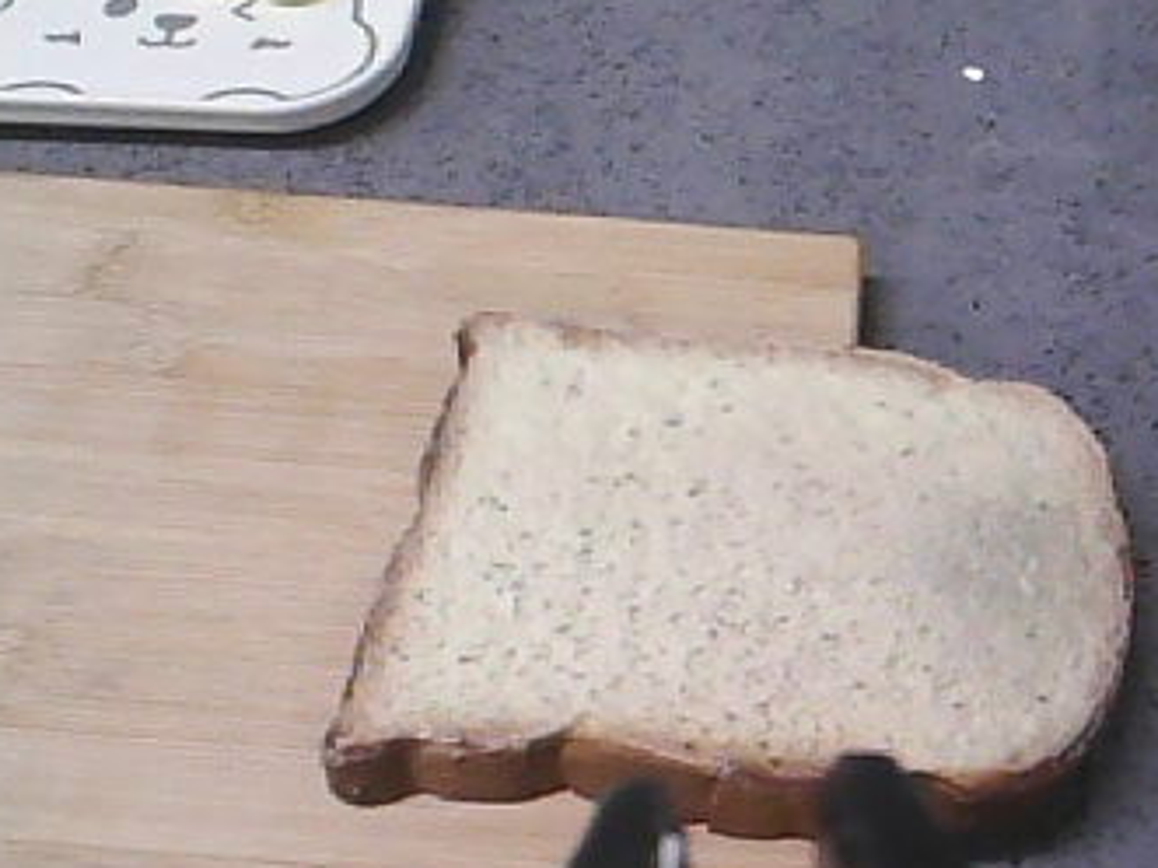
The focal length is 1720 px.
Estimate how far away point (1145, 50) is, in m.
0.492
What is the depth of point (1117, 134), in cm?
46.6
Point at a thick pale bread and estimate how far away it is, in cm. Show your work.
Location: (701, 565)
Edges: (397, 555), (1129, 625)
Apparent span = sqrt((1129 - 397)**2 + (625 - 555)**2) = 735 px
Physical span ~ 13.6 cm
Distance from the camera = focal length * physical span / apparent span = 1720 * 13.6 / 735 = 31.8 cm
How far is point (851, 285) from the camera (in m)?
0.399
